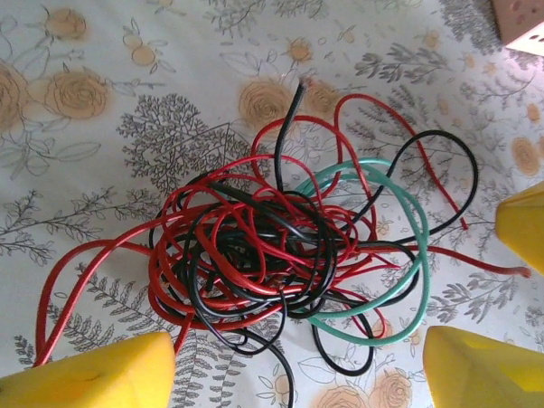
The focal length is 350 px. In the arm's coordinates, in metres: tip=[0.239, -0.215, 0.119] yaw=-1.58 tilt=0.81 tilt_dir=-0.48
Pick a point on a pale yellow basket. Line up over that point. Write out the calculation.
Pale yellow basket: pixel (540, 27)
Where the gripper would land: (228, 331)
Offset right in the image ≈ 0.279 m
Offset up in the image ≈ 0.257 m
Image right, in the arm's axes = (cos(yaw), sin(yaw)) = (cos(-1.58), sin(-1.58)) = (-0.009, -1.000)
Image up, in the arm's axes = (-sin(yaw), cos(yaw)) = (1.000, -0.009)
Move = offset right * image right + offset up * image up = 0.279 * (-0.009, -1.000) + 0.257 * (1.000, -0.009) = (0.254, -0.281) m
Goal = tip + move = (0.239, -0.215) + (0.254, -0.281) = (0.493, -0.496) m
Distance to move = sqrt(0.254^2 + (-0.281)^2) = 0.379 m
Already lined up (within 0.02 m)? 0.379 >= 0.02, so no
